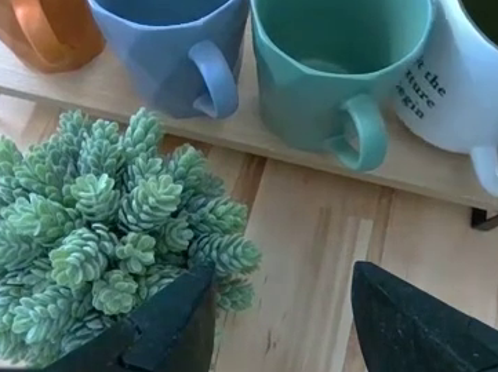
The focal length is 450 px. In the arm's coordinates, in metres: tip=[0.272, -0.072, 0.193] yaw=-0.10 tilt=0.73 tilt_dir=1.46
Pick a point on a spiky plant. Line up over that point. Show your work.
Spiky plant: pixel (102, 236)
Where the gripper would land: (263, 347)
Gap right in the picture: about -0.071 m
Gap up in the picture: about 0.033 m
Picture right, in the arm's axes = (cos(yaw), sin(yaw)) = (cos(-0.10), sin(-0.10)) = (0.995, -0.100)
Picture up, in the arm's axes = (-sin(yaw), cos(yaw)) = (0.100, 0.995)
Move = gap right * picture right + gap up * picture up = -0.071 * (0.995, -0.100) + 0.033 * (0.100, 0.995) = (-0.067, 0.040) m
Goal = tip + move = (0.272, -0.072) + (-0.067, 0.040) = (0.205, -0.032) m
Length of the move = sqrt((-0.067)^2 + 0.040^2) = 0.078 m
Already lined up (within 0.02 m)? 0.078 >= 0.02, so no
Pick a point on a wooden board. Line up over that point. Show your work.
Wooden board: pixel (247, 135)
Where the gripper would land: (263, 347)
Gap right in the picture: about -0.011 m
Gap up in the picture: about 0.131 m
Picture right, in the arm's axes = (cos(yaw), sin(yaw)) = (cos(-0.10), sin(-0.10)) = (0.995, -0.100)
Picture up, in the arm's axes = (-sin(yaw), cos(yaw)) = (0.100, 0.995)
Move = gap right * picture right + gap up * picture up = -0.011 * (0.995, -0.100) + 0.131 * (0.100, 0.995) = (0.002, 0.131) m
Goal = tip + move = (0.272, -0.072) + (0.002, 0.131) = (0.274, 0.059) m
Length of the move = sqrt(0.002^2 + 0.131^2) = 0.131 m
Already lined up (within 0.02 m)? 0.131 >= 0.02, so no
